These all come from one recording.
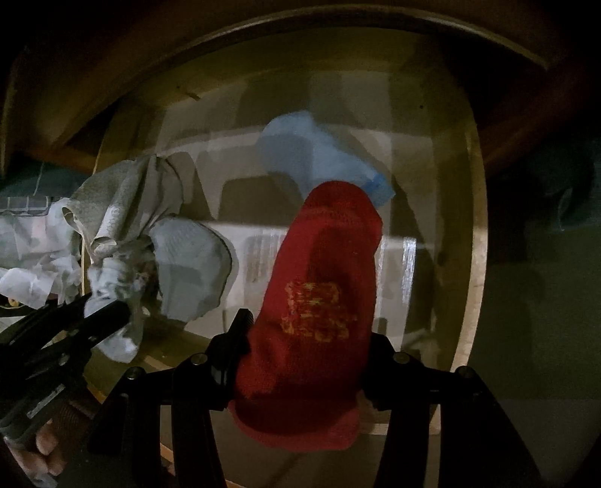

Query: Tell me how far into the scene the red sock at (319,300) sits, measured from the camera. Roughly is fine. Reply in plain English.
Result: The red sock at (319,300) has a depth from the camera of 8 centimetres.
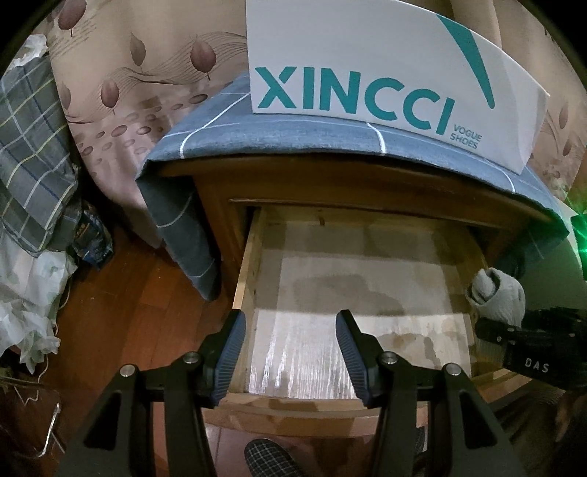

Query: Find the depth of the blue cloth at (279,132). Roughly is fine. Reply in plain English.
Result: In camera coordinates, the blue cloth at (279,132) has a depth of 12 centimetres.
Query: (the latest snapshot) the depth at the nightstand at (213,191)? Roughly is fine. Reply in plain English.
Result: The nightstand at (213,191) is at a depth of 21 centimetres.
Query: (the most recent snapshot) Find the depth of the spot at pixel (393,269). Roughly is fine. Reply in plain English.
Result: The distance from the camera to the spot at pixel (393,269) is 33 centimetres.
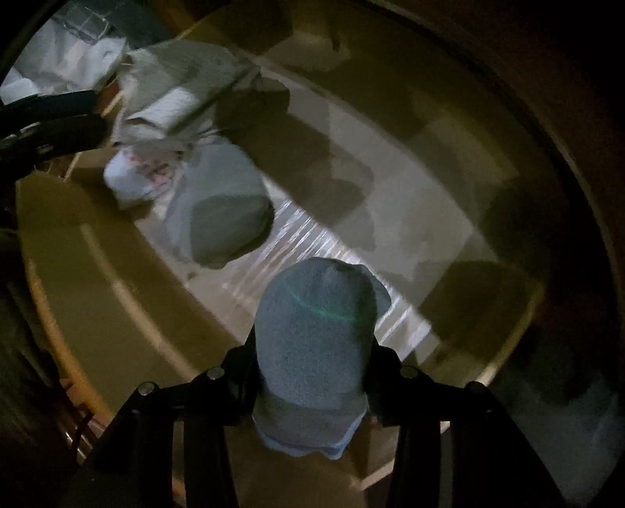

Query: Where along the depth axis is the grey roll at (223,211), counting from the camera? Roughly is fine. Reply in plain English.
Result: As far as I can tell, the grey roll at (223,211) is 18 centimetres from the camera.
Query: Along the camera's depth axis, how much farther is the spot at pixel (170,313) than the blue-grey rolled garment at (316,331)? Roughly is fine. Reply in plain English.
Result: The front-to-back separation from the blue-grey rolled garment at (316,331) back to the spot at pixel (170,313) is 8 centimetres.
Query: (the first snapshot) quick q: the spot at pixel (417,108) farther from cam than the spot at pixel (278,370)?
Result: Yes.
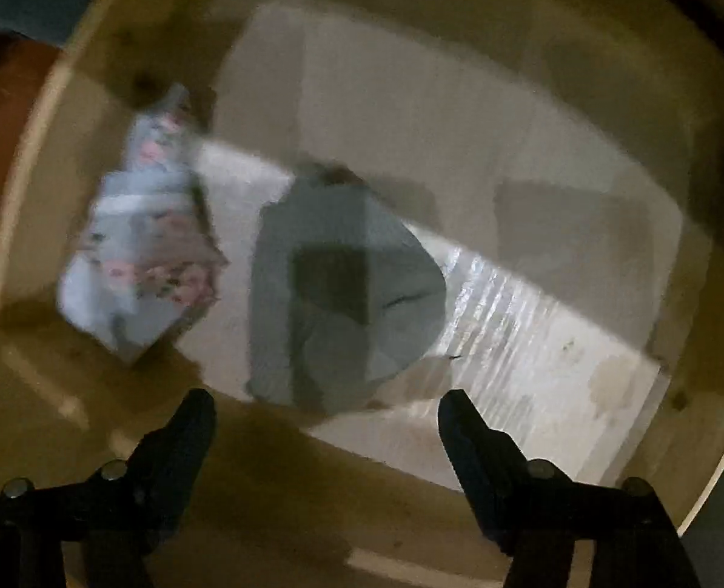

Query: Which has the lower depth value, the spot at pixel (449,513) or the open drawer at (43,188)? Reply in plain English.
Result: Out of the spot at pixel (449,513) and the open drawer at (43,188), closest to the camera is the open drawer at (43,188).
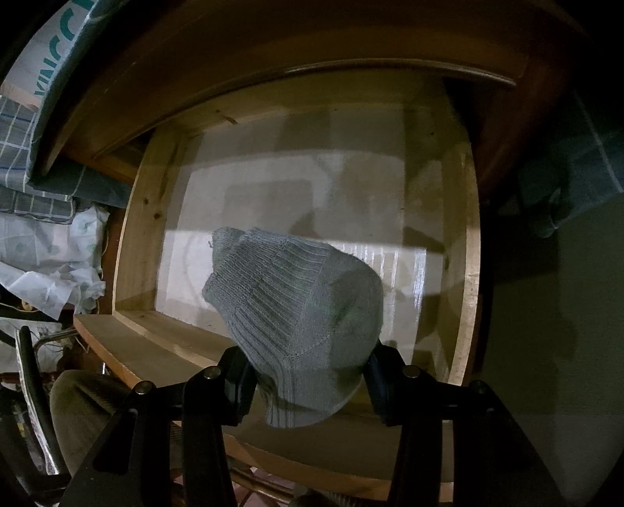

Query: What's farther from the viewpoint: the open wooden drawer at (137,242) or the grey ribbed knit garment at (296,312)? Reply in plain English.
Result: From the camera's viewpoint, the farther of the open wooden drawer at (137,242) and the grey ribbed knit garment at (296,312) is the open wooden drawer.
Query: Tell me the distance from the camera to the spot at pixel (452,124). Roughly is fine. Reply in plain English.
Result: From where the picture was taken, the spot at pixel (452,124) is about 14 centimetres away.
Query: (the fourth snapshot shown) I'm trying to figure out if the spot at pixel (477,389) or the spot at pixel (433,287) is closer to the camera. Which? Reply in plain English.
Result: Of the spot at pixel (477,389) and the spot at pixel (433,287), nearest the camera position is the spot at pixel (433,287).
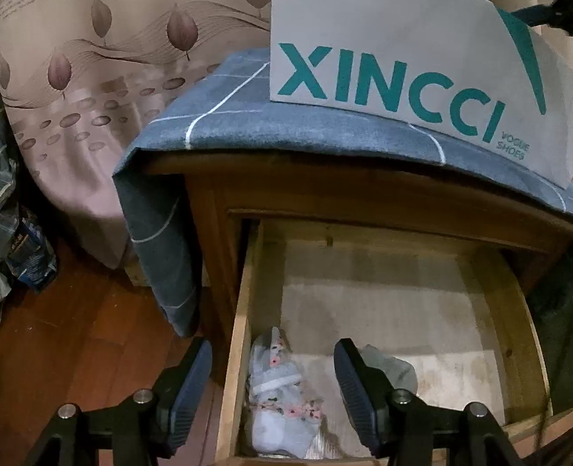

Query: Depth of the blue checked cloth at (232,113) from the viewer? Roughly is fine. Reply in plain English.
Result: The estimated depth of the blue checked cloth at (232,113) from the camera is 14 centimetres.
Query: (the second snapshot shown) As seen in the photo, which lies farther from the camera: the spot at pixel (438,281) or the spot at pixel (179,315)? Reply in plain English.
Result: Given the spot at pixel (438,281) and the spot at pixel (179,315), the farther one from the lens is the spot at pixel (179,315).
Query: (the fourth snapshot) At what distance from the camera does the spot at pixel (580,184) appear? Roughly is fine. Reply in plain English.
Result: Looking through the camera, the spot at pixel (580,184) is about 16 centimetres away.
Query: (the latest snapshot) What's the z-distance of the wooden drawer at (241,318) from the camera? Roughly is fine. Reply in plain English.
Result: The depth at the wooden drawer at (241,318) is 22 centimetres.
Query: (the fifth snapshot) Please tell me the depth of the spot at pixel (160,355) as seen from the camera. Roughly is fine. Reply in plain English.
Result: The estimated depth of the spot at pixel (160,355) from the camera is 16 centimetres.
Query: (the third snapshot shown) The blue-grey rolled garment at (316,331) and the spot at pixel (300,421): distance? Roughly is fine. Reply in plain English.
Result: The blue-grey rolled garment at (316,331) and the spot at pixel (300,421) are 4 centimetres apart.
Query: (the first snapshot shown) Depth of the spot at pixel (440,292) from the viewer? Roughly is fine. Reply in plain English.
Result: The depth of the spot at pixel (440,292) is 14 centimetres.
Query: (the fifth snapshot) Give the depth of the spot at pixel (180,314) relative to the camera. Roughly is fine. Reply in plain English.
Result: In camera coordinates, the spot at pixel (180,314) has a depth of 26 centimetres.
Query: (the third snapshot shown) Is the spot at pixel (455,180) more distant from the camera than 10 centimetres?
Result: Yes.
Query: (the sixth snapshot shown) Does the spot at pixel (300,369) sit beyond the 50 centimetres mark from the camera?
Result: No.
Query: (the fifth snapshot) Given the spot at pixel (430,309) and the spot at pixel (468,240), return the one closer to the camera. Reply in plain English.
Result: Out of the spot at pixel (430,309) and the spot at pixel (468,240), closest to the camera is the spot at pixel (468,240).
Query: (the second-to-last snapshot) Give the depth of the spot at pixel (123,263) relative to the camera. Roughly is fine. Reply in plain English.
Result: The spot at pixel (123,263) has a depth from the camera of 23 centimetres.
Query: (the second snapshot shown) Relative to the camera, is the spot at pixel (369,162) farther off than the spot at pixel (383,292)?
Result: No.
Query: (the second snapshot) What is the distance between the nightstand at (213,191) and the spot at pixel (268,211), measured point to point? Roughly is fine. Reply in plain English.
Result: Measured point to point, the nightstand at (213,191) and the spot at pixel (268,211) are 15 centimetres apart.
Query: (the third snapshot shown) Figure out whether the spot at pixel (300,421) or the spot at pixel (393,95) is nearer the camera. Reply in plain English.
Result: The nearer to the camera, of the spot at pixel (393,95) and the spot at pixel (300,421), is the spot at pixel (300,421).
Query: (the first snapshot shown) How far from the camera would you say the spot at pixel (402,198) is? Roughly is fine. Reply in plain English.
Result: The distance from the camera to the spot at pixel (402,198) is 17 centimetres.
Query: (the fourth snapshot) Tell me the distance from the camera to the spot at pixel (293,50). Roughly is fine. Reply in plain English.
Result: In camera coordinates, the spot at pixel (293,50) has a depth of 16 centimetres.
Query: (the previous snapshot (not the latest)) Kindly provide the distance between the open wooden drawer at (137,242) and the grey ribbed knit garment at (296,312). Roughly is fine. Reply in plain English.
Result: The 3D distance between the open wooden drawer at (137,242) and the grey ribbed knit garment at (296,312) comes to 28 centimetres.
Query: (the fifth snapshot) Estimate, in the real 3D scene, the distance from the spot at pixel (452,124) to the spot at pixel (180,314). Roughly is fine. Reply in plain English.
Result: A string stretched from the spot at pixel (452,124) to the spot at pixel (180,314) would measure 34 centimetres.
